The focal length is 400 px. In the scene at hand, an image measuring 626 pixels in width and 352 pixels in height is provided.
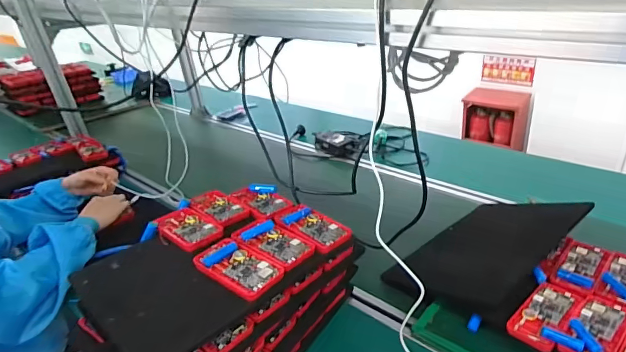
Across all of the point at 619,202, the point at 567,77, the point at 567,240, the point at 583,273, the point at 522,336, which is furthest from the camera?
the point at 567,77

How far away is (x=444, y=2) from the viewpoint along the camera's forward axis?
0.41 m

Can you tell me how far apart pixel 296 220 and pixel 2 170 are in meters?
1.02

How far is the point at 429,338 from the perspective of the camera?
0.59 m

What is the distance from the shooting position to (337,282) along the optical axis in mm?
663

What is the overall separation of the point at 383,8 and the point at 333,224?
12.73 inches

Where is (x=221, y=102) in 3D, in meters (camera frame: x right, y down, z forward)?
(-0.363, -0.295, 1.702)

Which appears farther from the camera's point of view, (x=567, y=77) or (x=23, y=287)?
(x=567, y=77)

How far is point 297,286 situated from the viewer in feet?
1.86

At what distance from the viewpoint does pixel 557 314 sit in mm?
520

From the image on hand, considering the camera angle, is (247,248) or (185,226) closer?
(247,248)

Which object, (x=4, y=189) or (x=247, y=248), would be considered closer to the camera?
(x=247, y=248)

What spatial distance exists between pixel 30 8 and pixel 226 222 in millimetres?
1101

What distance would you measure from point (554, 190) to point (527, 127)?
1453 mm

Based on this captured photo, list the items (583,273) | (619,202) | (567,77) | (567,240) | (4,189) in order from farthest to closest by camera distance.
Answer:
(567,77), (4,189), (619,202), (567,240), (583,273)

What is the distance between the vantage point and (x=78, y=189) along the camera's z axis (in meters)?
1.04

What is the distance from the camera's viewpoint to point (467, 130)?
2364mm

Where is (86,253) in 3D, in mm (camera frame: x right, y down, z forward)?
(-441, 155, 843)

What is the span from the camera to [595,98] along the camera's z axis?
1726mm

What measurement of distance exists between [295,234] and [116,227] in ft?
1.87

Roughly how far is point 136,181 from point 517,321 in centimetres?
117.9

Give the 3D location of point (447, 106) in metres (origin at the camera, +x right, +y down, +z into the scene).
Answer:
(0.796, -0.404, 2.298)

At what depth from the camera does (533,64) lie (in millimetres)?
2110
